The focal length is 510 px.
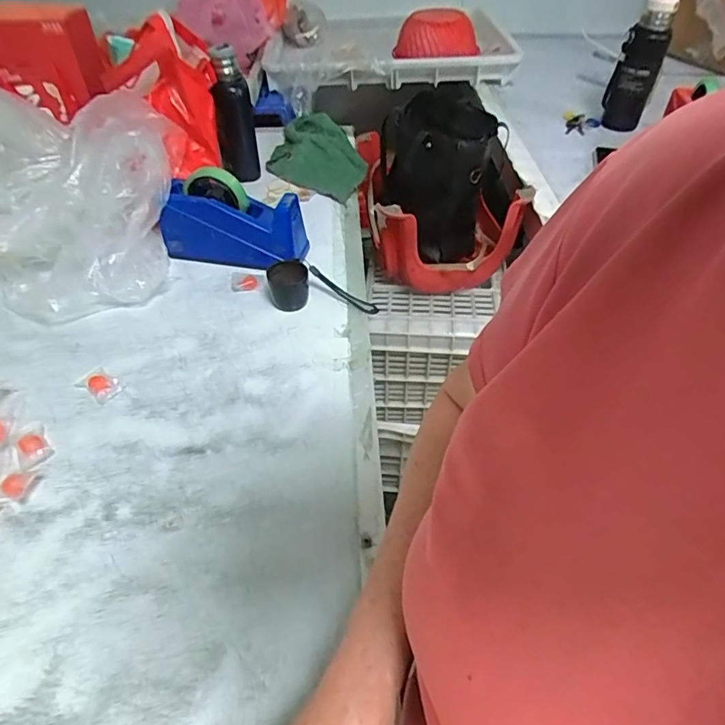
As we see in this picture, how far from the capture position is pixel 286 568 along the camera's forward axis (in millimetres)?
447

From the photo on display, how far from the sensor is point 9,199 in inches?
28.05

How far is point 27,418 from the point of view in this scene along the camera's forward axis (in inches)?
21.95

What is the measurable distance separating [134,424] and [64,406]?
8.9 cm

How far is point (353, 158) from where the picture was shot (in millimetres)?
954

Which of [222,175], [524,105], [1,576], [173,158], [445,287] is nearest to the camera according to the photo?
[1,576]

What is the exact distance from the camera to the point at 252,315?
2.210 ft

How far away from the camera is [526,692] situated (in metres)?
0.201

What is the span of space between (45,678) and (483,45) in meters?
1.606

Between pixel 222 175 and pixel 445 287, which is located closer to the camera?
pixel 222 175

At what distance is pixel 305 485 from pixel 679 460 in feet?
1.255

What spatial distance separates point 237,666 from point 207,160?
0.754 meters

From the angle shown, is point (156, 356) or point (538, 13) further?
point (538, 13)

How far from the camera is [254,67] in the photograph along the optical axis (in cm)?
117.9

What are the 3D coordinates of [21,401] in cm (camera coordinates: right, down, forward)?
(-38.1, 4.4, 57.1)

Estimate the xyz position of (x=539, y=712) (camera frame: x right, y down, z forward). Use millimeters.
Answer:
(68, 135, 196)

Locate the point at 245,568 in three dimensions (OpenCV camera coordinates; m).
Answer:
(-0.103, 0.180, 0.447)

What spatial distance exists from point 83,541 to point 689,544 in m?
0.478

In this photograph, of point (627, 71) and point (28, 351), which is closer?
point (28, 351)

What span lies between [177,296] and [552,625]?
0.636 metres

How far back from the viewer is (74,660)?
397 mm

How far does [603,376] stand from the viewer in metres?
0.197

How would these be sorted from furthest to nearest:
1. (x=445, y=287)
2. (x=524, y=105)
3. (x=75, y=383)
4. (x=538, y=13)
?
(x=538, y=13) > (x=524, y=105) > (x=445, y=287) > (x=75, y=383)
